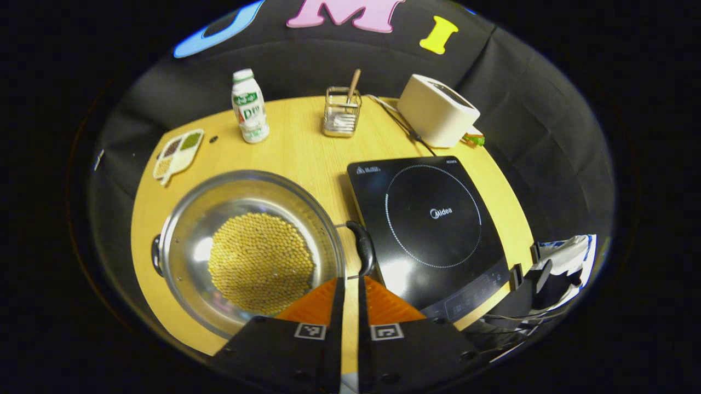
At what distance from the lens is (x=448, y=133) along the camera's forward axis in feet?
1.138

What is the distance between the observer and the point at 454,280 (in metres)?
0.199

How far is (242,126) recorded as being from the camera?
290mm

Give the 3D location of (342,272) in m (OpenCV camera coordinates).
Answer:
(-0.009, 0.098, 0.195)

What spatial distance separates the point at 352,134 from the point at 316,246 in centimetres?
28.4

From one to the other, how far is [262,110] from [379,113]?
344mm

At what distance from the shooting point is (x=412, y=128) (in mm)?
435

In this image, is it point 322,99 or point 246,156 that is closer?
point 246,156

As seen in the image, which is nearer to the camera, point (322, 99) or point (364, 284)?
point (364, 284)

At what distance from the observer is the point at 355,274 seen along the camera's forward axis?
0.789 feet

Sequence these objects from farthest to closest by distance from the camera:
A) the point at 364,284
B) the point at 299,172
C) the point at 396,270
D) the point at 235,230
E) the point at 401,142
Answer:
the point at 401,142, the point at 299,172, the point at 235,230, the point at 396,270, the point at 364,284

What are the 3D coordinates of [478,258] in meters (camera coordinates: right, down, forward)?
(0.211, 0.106, 0.218)

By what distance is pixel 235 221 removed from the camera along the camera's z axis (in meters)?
0.254

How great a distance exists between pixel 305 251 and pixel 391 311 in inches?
7.70

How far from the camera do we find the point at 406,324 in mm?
63

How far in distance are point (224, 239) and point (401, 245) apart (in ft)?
0.921

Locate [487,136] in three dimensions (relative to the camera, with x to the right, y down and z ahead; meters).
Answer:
(0.789, -0.422, 0.714)

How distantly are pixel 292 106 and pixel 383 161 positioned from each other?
1.221 feet

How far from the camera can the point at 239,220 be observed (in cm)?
25.8

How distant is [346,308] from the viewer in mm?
212

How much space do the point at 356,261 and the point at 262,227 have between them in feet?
0.538

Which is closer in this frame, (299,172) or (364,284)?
(364,284)

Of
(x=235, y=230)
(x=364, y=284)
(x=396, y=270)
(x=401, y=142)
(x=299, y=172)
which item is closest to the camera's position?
(x=364, y=284)
